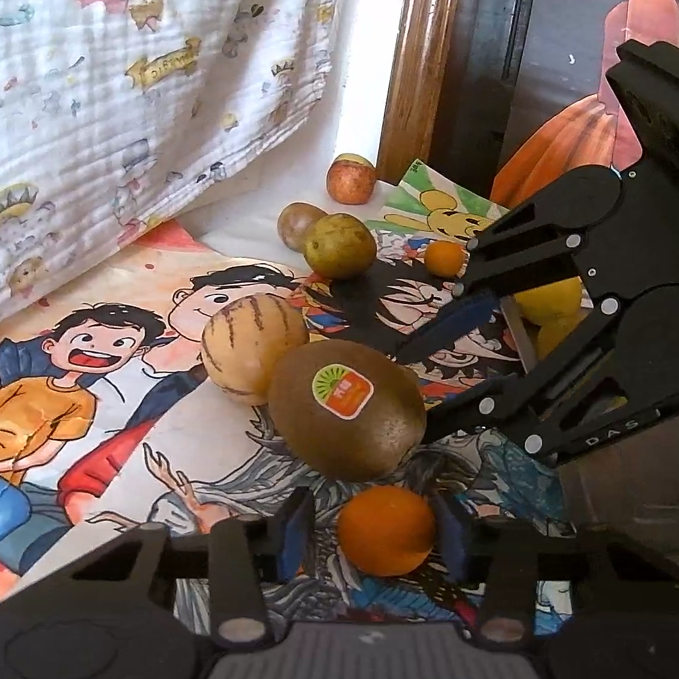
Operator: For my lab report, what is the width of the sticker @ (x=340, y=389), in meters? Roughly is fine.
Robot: 0.02 meters
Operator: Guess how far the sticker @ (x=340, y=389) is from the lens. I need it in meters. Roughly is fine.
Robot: 0.16 meters
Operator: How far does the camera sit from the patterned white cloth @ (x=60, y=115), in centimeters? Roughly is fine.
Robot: 16 centimeters
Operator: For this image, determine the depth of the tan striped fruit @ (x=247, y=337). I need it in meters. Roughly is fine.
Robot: 0.18 meters
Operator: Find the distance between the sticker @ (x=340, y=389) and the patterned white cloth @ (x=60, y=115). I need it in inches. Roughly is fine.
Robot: 8 inches
